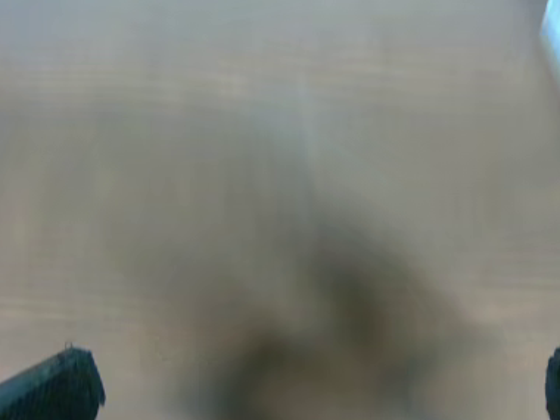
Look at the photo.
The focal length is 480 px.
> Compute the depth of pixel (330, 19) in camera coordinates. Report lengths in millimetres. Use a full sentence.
Along the camera's viewing axis, pixel (330, 19) is 440 mm out.
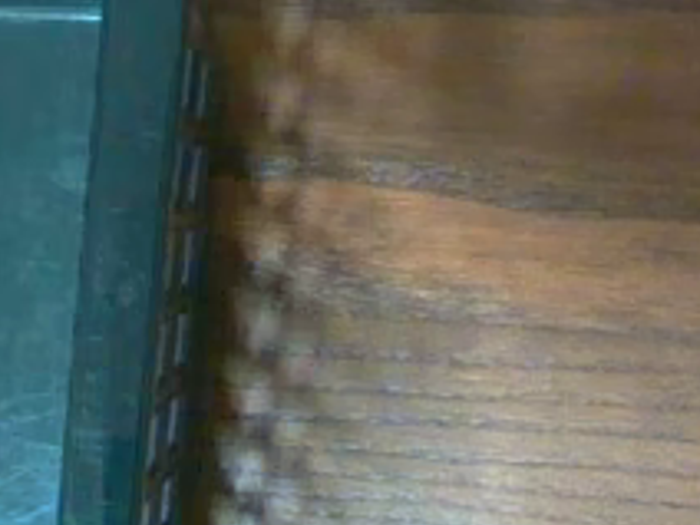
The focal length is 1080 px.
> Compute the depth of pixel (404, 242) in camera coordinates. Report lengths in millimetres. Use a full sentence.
Along the camera's viewing axis, pixel (404, 242) is 178 mm out.
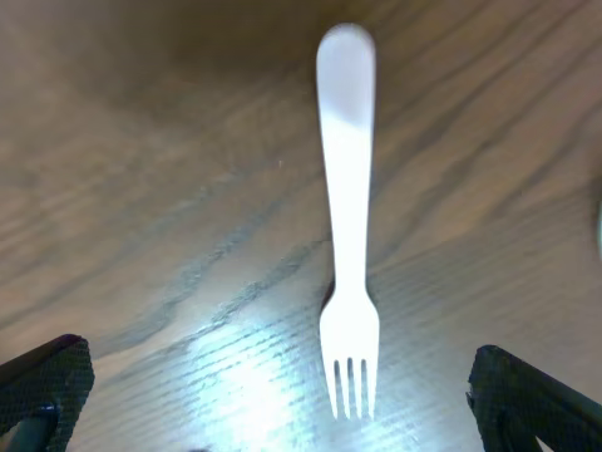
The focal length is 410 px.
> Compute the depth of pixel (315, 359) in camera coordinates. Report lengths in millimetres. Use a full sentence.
Along the camera's viewing axis, pixel (315, 359) is 188 mm out.
